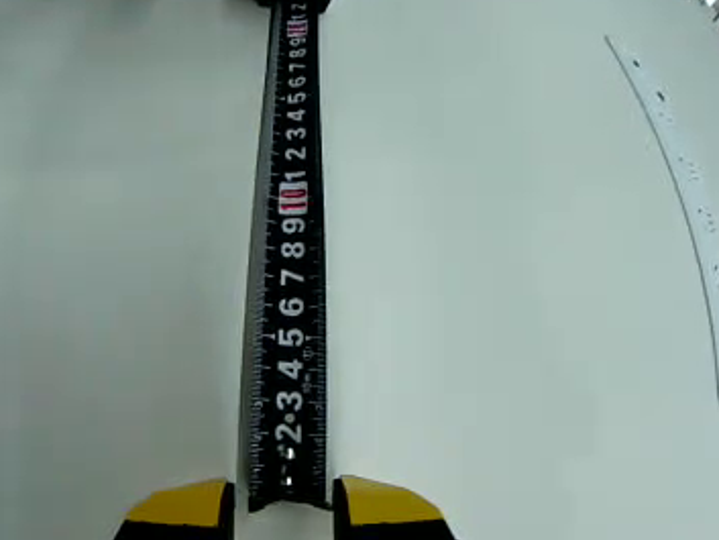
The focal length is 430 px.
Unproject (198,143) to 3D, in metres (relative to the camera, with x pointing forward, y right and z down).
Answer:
(0.163, -0.065, -0.052)

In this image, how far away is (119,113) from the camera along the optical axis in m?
0.16

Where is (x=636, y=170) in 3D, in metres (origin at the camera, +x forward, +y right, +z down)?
(0.234, 0.183, -0.064)

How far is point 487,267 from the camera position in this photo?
177 millimetres

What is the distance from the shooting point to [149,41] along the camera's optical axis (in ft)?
0.58

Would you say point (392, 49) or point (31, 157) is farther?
point (392, 49)

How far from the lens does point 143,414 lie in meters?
0.12

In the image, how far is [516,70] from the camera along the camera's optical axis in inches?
9.13

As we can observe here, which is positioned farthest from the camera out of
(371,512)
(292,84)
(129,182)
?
(292,84)

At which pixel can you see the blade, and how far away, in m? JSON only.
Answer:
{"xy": [286, 243], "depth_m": 0.144}

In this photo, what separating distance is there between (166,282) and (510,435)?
0.14 meters

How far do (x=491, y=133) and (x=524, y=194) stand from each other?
0.04 meters

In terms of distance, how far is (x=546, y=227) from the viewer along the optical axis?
7.62 inches

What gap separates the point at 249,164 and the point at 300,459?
0.11 metres

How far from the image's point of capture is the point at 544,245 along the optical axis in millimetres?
189

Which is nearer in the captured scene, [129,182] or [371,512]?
[371,512]

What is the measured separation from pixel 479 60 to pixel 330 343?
18.5 centimetres

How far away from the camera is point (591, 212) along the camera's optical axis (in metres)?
0.21
